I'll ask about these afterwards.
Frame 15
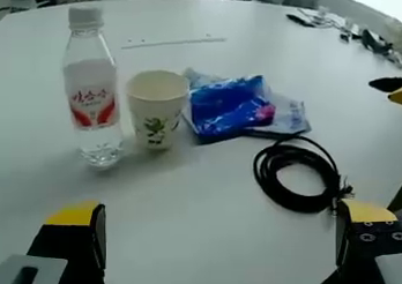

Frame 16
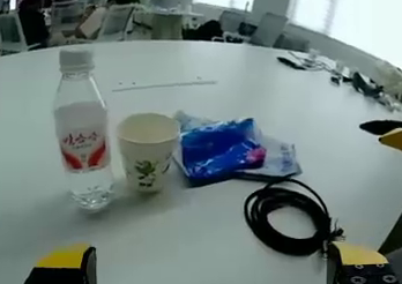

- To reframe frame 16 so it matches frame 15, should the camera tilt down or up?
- down
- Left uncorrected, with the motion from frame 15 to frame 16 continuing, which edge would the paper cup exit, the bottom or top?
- bottom
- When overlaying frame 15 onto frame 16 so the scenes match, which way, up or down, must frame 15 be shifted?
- down
